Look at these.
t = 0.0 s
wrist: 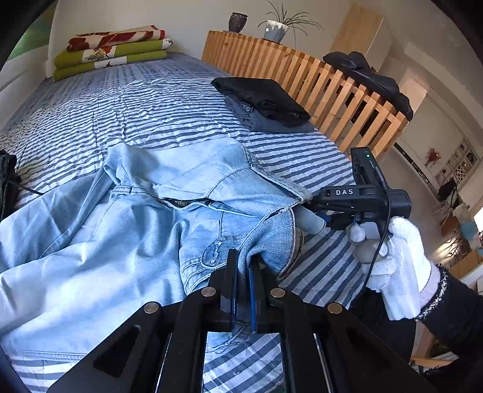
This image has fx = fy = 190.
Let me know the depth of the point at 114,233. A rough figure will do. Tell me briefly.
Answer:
It's roughly 7 in from the lens.
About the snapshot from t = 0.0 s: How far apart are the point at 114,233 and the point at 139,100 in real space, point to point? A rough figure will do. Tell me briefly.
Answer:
Close to 21 in.
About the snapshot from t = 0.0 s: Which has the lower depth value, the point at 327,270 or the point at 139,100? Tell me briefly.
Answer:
The point at 327,270 is closer to the camera.
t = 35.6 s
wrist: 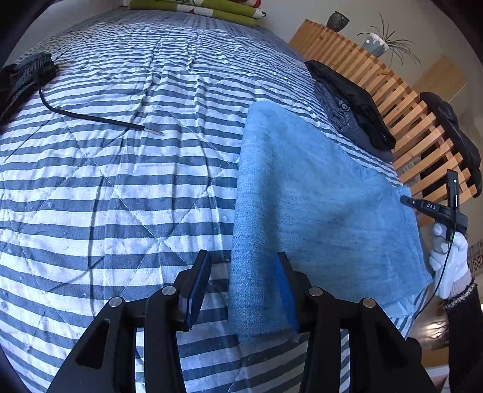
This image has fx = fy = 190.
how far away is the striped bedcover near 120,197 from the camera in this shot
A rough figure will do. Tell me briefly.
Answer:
It's roughly 6 in from the lens.
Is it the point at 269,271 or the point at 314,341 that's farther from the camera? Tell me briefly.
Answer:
The point at 269,271, I'd say.
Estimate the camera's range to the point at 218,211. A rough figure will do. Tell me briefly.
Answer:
The depth is 7 in.
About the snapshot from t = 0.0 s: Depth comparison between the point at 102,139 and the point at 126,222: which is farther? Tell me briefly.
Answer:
The point at 102,139 is deeper.
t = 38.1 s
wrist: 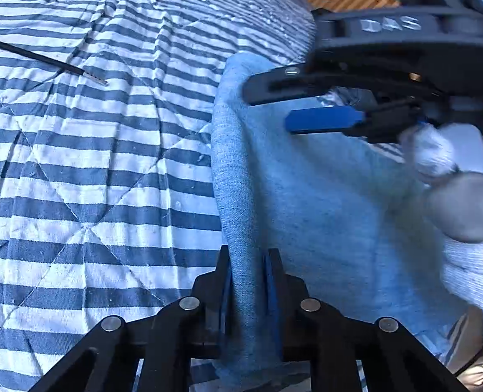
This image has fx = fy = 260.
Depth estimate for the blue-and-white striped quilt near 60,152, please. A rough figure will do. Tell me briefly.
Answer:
Somewhere near 5 in.
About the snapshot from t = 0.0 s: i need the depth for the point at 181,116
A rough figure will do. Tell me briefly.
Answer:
Roughly 18 in from the viewpoint.
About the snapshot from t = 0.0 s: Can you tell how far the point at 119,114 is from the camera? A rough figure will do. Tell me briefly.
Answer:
16 in, roughly.
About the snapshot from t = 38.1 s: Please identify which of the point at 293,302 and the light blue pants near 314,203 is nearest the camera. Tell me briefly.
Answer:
the point at 293,302
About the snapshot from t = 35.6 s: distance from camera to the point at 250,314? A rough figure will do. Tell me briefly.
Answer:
That's 5 in.
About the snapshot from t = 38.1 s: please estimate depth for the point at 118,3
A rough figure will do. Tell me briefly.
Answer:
Looks like 8 in.
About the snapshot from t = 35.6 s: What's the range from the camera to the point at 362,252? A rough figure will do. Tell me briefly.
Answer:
I'd say 9 in.
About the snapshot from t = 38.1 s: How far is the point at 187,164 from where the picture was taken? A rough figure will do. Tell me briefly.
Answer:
It's 6 in away.
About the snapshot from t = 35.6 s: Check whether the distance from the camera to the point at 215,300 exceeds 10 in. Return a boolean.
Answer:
False
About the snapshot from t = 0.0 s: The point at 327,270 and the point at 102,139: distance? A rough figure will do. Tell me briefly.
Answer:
Roughly 21 in in a straight line.
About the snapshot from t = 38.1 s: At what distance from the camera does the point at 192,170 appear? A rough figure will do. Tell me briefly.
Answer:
Its depth is about 6 in.
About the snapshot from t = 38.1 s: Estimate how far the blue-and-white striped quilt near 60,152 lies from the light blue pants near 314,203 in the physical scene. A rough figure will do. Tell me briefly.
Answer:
Roughly 6 in.
